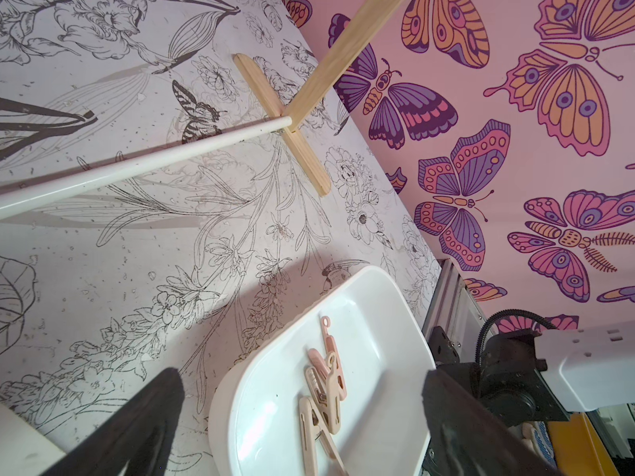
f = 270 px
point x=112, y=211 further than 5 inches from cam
Yep
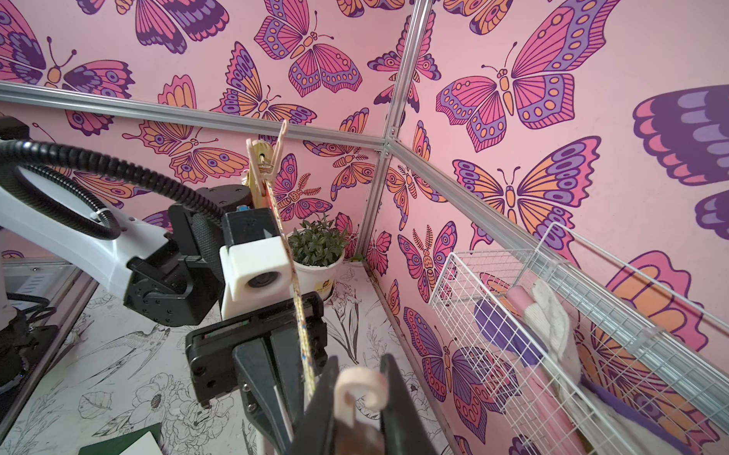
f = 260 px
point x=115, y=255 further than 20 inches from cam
Nope
